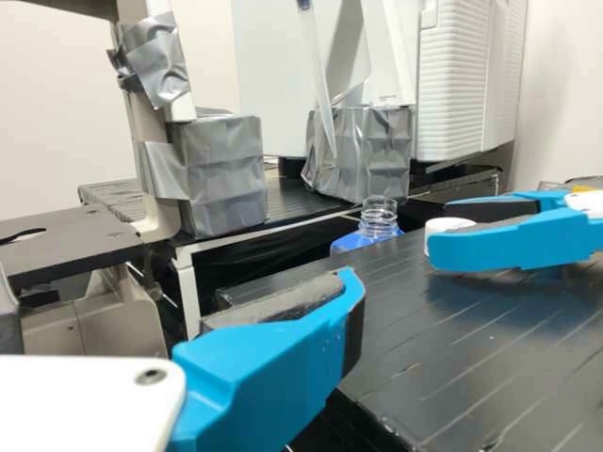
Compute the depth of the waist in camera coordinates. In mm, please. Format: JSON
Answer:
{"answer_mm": null}
Report the depth value at the bottle. In mm, please. Format: JSON
Answer:
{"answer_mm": 404}
Camera-to-spot at pixel x=583, y=114 range (mm)? Format: JSON
Answer:
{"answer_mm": 685}
From the camera's viewpoint, is the spot at pixel x=415, y=335 closer in than the spot at pixel x=237, y=210? Format: JSON
Answer:
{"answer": true}
